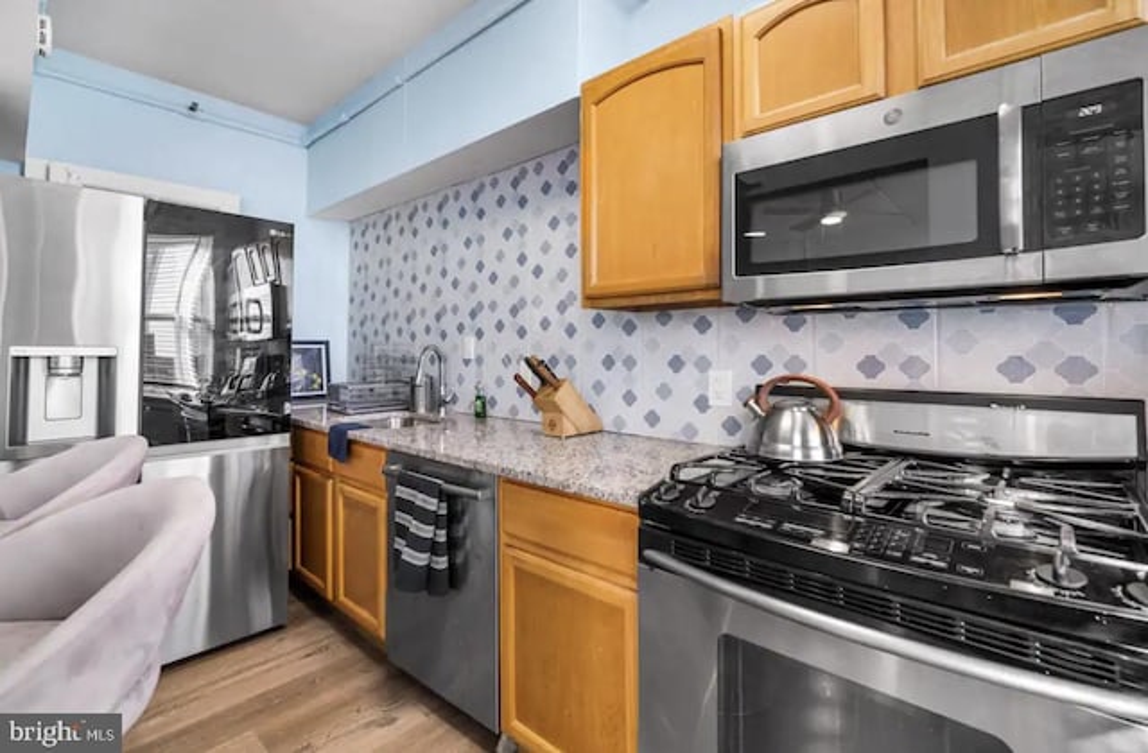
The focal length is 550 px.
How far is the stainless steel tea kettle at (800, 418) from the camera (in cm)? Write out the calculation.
Endpoints: (746, 406), (841, 406)
Real size: about 23.7 cm
Size in pixels = 841 - 746 = 95 px
Distance from the camera = focal length * real size / size in pixels = 550 * 23.7 / 95 = 137.2 cm
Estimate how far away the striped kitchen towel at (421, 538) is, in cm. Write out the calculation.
Endpoints: (421, 474), (421, 592)
Real size: about 35.9 cm
Size in pixels = 592 - 474 = 118 px
Distance from the camera = focal length * real size / size in pixels = 550 * 35.9 / 118 = 167.3 cm
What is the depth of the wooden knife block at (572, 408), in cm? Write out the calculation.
Endpoints: (561, 378), (579, 436)
Real size: about 22.2 cm
Size in pixels = sqrt((579 - 561)^2 + (436 - 378)^2) = 61 px
Distance from the camera = focal length * real size / size in pixels = 550 * 22.2 / 61 = 200.2 cm
